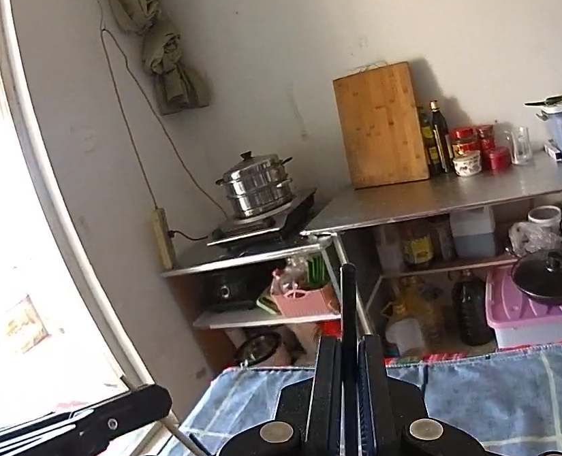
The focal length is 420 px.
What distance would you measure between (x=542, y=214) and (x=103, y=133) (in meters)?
1.674

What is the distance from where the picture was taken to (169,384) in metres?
1.578

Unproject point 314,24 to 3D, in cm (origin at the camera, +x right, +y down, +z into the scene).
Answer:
(10.9, -81.2, 152.8)

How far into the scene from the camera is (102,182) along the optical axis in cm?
146.4

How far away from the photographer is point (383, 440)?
0.250 feet

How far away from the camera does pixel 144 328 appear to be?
1.532 metres

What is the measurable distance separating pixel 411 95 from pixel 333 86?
315 mm

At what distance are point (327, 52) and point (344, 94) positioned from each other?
0.617 feet

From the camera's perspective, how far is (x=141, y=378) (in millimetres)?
1539

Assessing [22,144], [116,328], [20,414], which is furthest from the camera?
[20,414]

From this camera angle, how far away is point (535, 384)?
420 millimetres

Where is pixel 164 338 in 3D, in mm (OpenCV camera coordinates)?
(-477, 435, 1602)

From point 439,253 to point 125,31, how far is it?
1601mm

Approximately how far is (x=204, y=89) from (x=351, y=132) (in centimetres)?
72.0

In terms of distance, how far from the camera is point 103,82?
1.486 meters

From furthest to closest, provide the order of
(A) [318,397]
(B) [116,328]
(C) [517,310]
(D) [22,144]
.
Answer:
(B) [116,328]
(D) [22,144]
(C) [517,310]
(A) [318,397]

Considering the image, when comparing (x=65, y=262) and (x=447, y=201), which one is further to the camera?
(x=65, y=262)

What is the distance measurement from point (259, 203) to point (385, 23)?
0.828 m

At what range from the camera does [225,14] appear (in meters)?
1.659

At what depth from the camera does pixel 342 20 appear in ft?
4.853

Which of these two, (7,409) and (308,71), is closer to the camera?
(308,71)

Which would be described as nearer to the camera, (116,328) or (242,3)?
(116,328)

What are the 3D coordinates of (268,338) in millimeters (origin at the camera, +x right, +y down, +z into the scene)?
(-62, 468, 1744)
